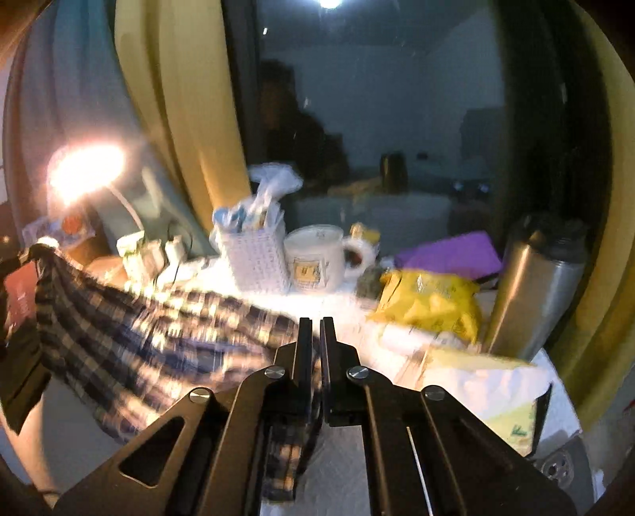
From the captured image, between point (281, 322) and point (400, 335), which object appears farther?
point (281, 322)

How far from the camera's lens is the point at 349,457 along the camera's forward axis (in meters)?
0.16

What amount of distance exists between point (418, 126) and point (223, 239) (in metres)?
0.45

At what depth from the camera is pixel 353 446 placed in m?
0.17

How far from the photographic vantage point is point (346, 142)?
18.25 inches

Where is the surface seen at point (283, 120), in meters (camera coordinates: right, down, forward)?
(-0.060, -0.274, 0.422)

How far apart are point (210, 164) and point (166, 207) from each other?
13.5 centimetres

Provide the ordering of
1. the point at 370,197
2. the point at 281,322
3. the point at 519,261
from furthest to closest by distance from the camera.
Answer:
the point at 370,197 → the point at 281,322 → the point at 519,261

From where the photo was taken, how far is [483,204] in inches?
20.01

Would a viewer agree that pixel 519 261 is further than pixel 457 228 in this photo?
No

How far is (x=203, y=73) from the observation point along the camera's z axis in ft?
0.88

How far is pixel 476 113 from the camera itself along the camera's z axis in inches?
15.72

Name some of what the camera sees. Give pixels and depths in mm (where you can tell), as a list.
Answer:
- white basket (256, 254): 364 mm
- pants (131, 337)

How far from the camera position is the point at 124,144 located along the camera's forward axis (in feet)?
1.01

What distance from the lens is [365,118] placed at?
440 millimetres

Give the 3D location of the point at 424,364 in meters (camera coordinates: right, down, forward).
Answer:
(0.095, 0.091, 0.182)

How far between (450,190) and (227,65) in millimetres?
528
